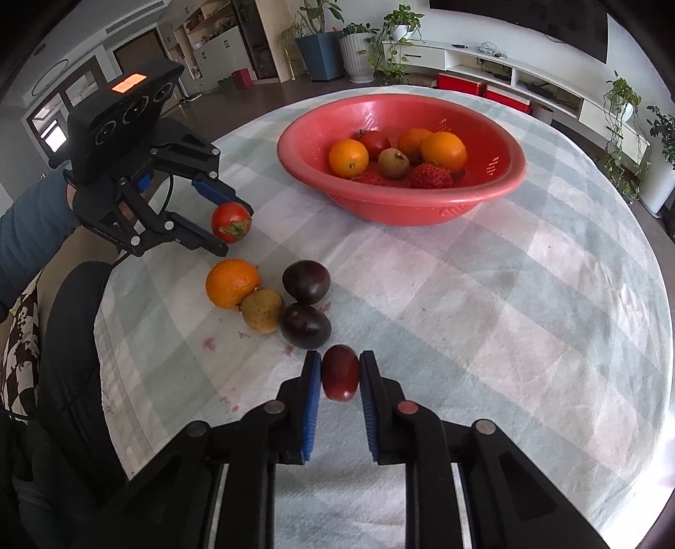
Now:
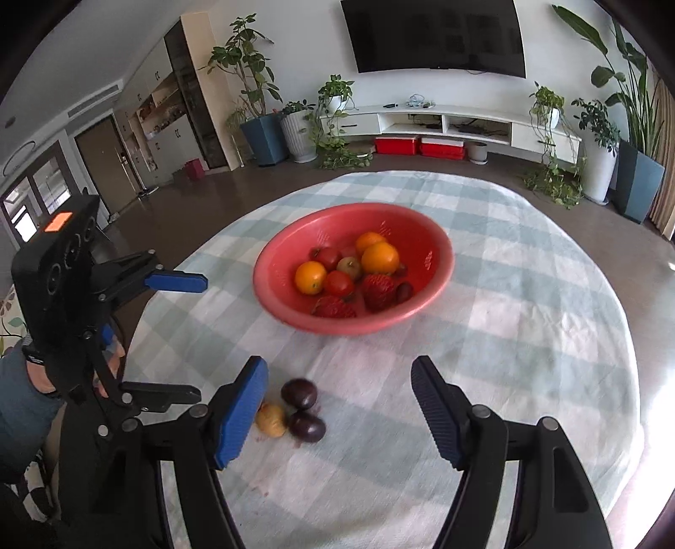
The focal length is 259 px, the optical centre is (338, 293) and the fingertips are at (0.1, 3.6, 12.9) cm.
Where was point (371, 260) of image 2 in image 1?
[425, 148]
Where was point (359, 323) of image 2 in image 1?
[402, 194]
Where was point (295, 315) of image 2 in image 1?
[321, 173]
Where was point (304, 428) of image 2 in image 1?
[302, 324]
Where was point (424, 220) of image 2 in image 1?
[493, 125]
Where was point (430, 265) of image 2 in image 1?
[494, 171]
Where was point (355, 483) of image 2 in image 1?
[351, 418]
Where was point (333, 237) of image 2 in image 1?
[383, 124]
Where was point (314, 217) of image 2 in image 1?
[363, 99]
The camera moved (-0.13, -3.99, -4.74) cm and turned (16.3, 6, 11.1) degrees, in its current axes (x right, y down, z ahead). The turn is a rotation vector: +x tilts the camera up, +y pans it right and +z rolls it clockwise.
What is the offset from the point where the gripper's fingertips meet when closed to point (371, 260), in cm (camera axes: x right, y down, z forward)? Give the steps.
In image 1: (425, 148)
Lens distortion: too large to triangulate
Depth by eye ~ 26.1 cm
Right of the camera = (x - centre x) * depth / focal length = (371 - 338) * 26.1 / 259 = 3.3 cm
Down from the camera = (y - centre y) * depth / focal length = (260 - 293) * 26.1 / 259 = -3.3 cm
Offset = (right, down, depth) - fingertips = (3.3, -3.3, 26.1) - (0.1, 3.6, 12.9) = (3.2, -6.9, 13.2) cm
Between the fingers? no
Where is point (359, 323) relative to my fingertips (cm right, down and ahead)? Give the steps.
In image 1: (402, 194)
Lens distortion: too large to triangulate
Depth by eye ~ 17.9 cm
Right of the camera = (x - centre x) * depth / focal length = (359 - 338) * 17.9 / 259 = 1.5 cm
Down from the camera = (y - centre y) * depth / focal length = (323 - 293) * 17.9 / 259 = 2.1 cm
Offset = (right, down, depth) - fingertips = (1.5, 2.1, 17.9) - (0.1, 3.6, 12.9) = (1.4, -1.5, 5.0) cm
Between the fingers? no
